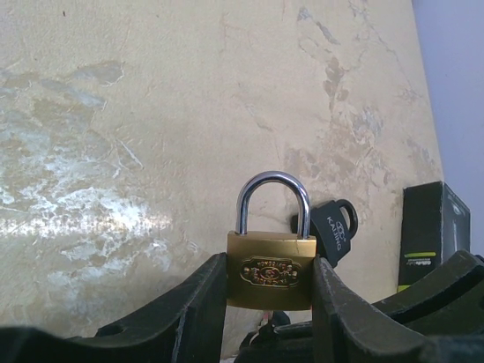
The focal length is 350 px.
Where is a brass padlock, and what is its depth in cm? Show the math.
Pixel: (269, 263)
Endpoints: (271, 171), (271, 309)
Apparent size = 309 − 171 = 138 px
Actual size ≈ 5.8 cm
Depth = focal length × actual size / apparent size = 350 × 5.8 / 138 = 14.7 cm
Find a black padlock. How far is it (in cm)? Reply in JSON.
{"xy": [331, 233], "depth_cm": 30.3}
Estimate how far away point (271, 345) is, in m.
0.158
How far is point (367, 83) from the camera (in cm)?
44.9
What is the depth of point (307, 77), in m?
0.359
